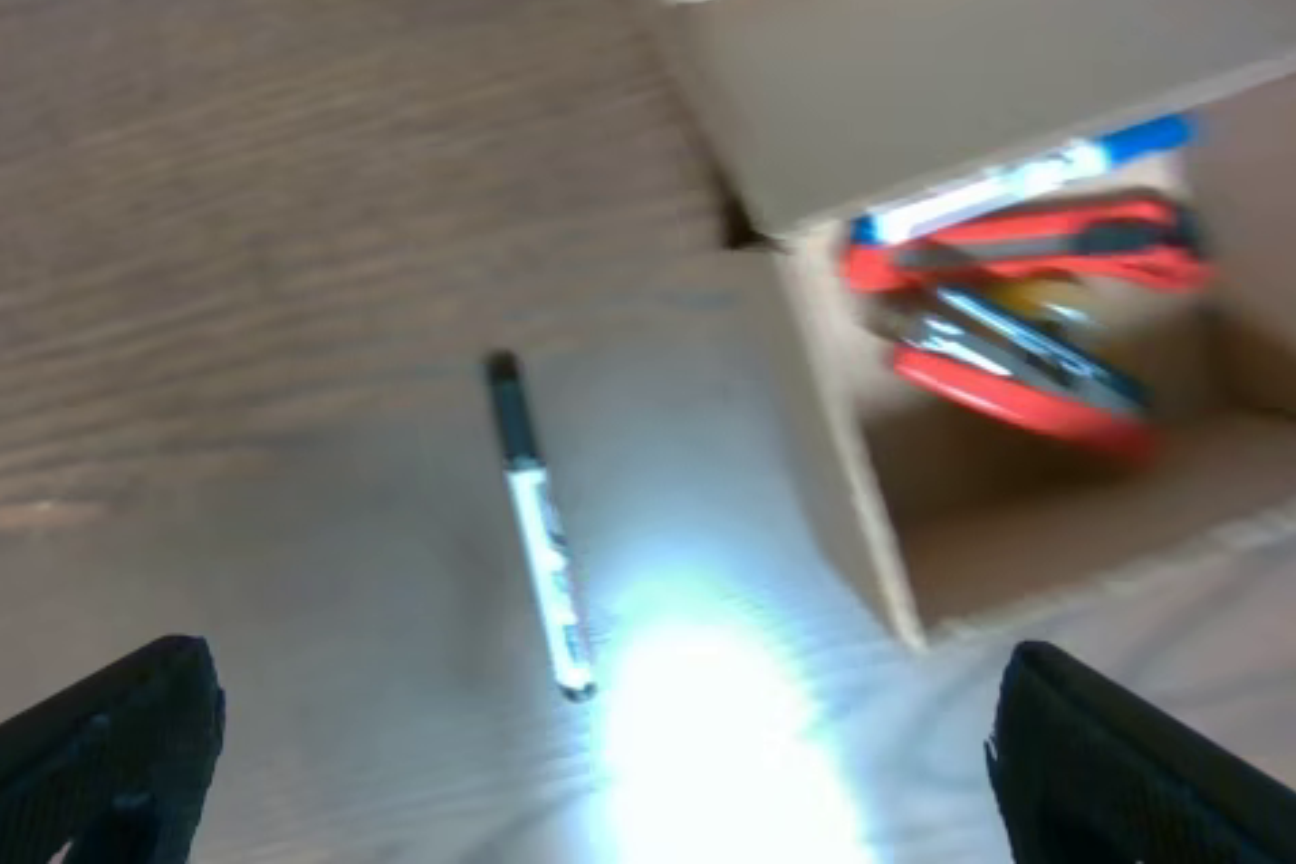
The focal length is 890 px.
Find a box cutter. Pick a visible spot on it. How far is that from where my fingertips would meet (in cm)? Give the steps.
Where the fingertips would meet: pixel (586, 688), depth ≈ 9.5 cm
Box cutter: pixel (1123, 237), depth ≈ 34.8 cm
Ahead = object depth - fingertip depth = 34.8 - 9.5 = 25.3 cm
Right of the fingertips ≈ 21.1 cm
Down from the fingertips ≈ -8.9 cm
Total distance = √(ahead² + right² + down²) = √(25.3² + 21.1² + (-8.9)²) = 34.1 cm
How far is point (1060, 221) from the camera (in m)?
0.351
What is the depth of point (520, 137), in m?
0.350
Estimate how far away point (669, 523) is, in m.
0.371
